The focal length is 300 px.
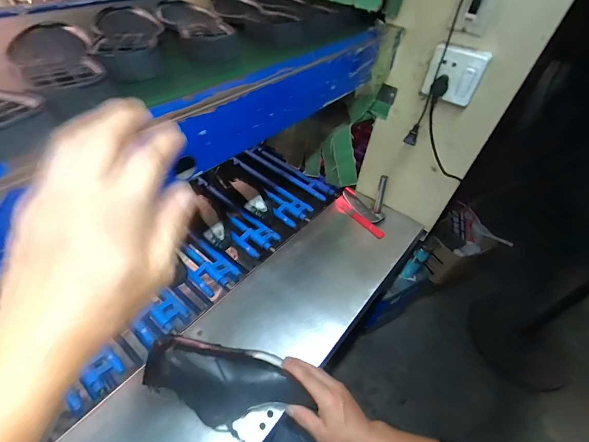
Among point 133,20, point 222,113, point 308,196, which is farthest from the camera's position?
point 308,196

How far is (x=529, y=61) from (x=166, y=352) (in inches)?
32.77

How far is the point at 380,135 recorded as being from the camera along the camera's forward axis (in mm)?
757

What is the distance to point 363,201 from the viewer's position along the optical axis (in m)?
0.866

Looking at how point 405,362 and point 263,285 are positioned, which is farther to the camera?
point 405,362

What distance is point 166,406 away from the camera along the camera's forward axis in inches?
19.21

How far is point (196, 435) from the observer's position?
1.541ft

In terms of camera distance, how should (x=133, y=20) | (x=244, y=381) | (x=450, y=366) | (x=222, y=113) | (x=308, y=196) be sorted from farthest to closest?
(x=450, y=366)
(x=308, y=196)
(x=133, y=20)
(x=244, y=381)
(x=222, y=113)

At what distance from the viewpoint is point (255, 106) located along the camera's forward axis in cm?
37.3

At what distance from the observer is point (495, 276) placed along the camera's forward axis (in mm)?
1405

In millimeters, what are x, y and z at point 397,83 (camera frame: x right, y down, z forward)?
(243, -326, 700)

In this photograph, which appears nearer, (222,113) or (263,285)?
(222,113)

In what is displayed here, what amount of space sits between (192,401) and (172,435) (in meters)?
0.083

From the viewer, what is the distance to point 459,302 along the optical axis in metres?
1.461

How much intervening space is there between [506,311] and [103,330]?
5.781 ft

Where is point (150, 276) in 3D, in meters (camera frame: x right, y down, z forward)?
(-0.081, 0.031, 0.166)

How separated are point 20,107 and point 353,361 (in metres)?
1.305

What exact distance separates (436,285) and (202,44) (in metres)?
1.356

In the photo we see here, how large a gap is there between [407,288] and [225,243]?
2.376ft

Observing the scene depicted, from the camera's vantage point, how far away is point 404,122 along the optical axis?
720 mm

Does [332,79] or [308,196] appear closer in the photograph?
[332,79]

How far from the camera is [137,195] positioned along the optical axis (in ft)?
0.530

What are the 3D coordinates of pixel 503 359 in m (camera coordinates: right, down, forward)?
(1.019, 0.677, 1.440)
